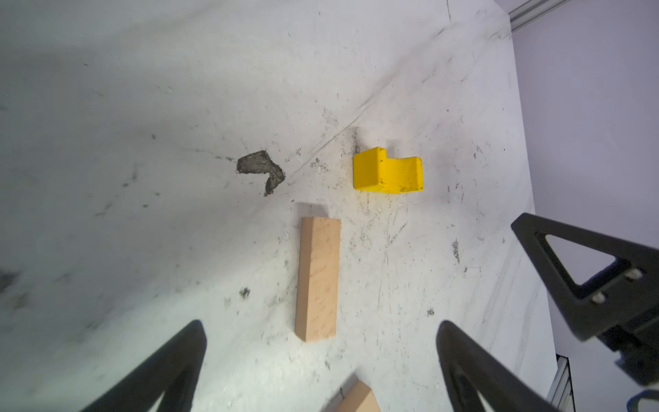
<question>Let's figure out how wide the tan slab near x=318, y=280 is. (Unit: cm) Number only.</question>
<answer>2.9</answer>
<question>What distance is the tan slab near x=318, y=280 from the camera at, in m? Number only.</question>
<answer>0.156</answer>
